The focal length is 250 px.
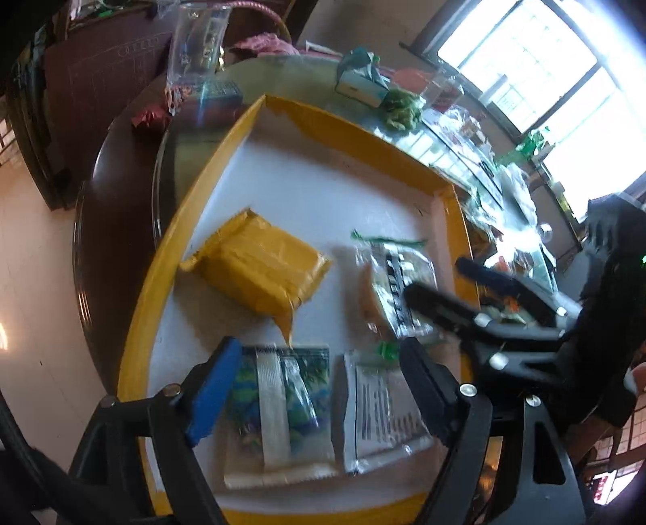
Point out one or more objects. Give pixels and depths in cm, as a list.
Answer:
- yellow packet [258, 270]: 12.8 cm
- white printed packet [384, 408]: 14.3 cm
- round cracker [396, 291]: 17.6 cm
- yellow-rimmed tray [323, 117]: 20.1 cm
- blue-green packet [279, 408]: 11.7 cm

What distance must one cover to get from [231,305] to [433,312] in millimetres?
111

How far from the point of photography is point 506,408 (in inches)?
2.37

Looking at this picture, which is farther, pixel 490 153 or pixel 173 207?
pixel 490 153

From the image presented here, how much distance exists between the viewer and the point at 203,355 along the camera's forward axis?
0.122 metres

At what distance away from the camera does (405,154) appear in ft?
0.746

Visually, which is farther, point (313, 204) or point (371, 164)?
point (371, 164)

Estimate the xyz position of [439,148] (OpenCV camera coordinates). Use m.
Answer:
(0.250, -0.261, 0.429)

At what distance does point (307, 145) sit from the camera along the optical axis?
218 millimetres

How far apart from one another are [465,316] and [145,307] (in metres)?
0.145

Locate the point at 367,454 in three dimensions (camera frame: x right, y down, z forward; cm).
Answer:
(2.9, 11.2, 12.2)

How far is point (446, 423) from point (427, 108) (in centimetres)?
76.9

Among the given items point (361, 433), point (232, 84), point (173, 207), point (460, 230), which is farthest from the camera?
point (232, 84)

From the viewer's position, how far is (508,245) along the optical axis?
0.406m

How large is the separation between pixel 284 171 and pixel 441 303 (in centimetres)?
16.0

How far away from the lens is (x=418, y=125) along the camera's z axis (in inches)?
17.08

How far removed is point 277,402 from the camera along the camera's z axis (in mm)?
119

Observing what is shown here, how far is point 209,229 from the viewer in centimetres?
15.0
